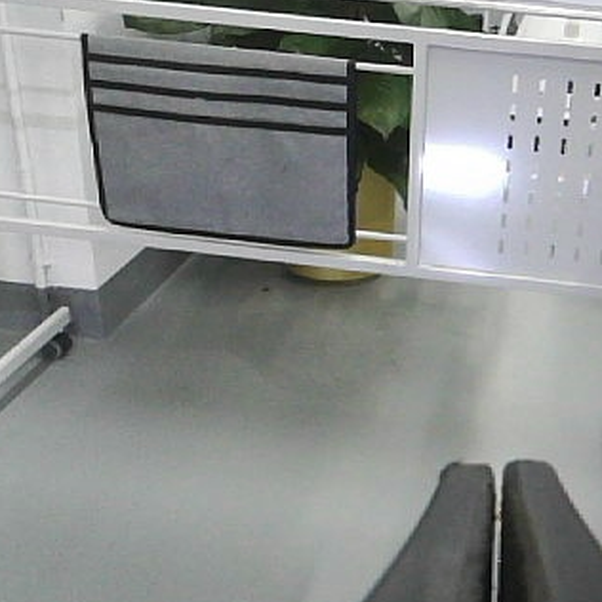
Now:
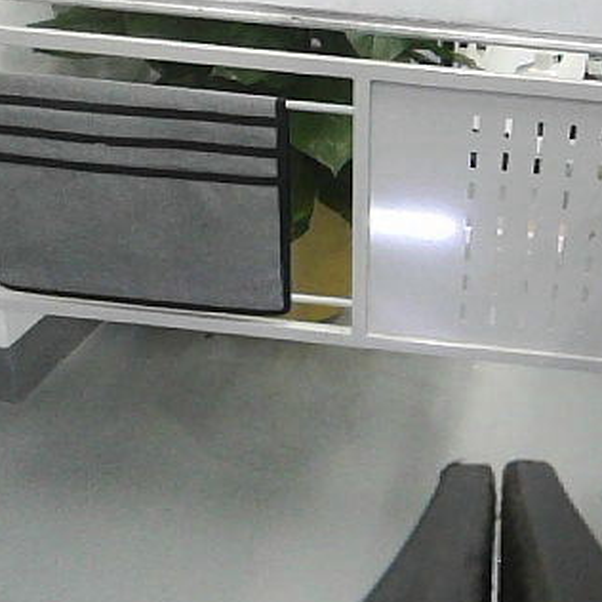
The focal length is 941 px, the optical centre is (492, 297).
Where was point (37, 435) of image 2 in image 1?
[121, 366]
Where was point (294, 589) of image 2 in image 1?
[351, 490]
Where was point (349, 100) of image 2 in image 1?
[409, 62]
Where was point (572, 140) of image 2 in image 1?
[596, 96]
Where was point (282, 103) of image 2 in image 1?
[353, 65]
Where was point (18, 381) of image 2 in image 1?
[104, 320]
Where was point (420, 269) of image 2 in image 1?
[465, 209]
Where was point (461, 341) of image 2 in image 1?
[499, 273]
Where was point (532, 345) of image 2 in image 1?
[560, 276]
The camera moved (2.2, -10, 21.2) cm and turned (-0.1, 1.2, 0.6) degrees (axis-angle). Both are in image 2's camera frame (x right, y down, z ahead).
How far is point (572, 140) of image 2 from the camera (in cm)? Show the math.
Same point in image 1: (596, 96)
Lens distortion: small
With the camera's turn undone = (596, 96) rotated by (0.1, -1.2, -0.6) degrees = (574, 94)
Shift in y = 94 - 140 = -46 px
Pixels from centre = 94 - 297 = -203 px
Depth = (focal length * move down - pixels from centre * move ahead) / shift = (941 * (-10) - (-203) * 21.2) / (-46) = (-9410 - (-4303.6)) / (-46) = -5106.4 / (-46) = 111.0 cm
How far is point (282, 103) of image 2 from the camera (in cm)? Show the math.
Same point in image 1: (353, 65)
Lens distortion: small
With the camera's turn undone = (353, 65) rotated by (0.1, -1.2, -0.6) degrees = (330, 64)
Shift in x = 330 - 282 = 48 px
Pixels from centre = 330 - 492 = -162 px
Depth = (focal length * move right - pixels from centre * move ahead) / shift = (941 * 2.2 - (-162) * 21.2) / 48 = (2070.2 - (-3434.4)) / 48 = 5504.6 / 48 = 114.7 cm
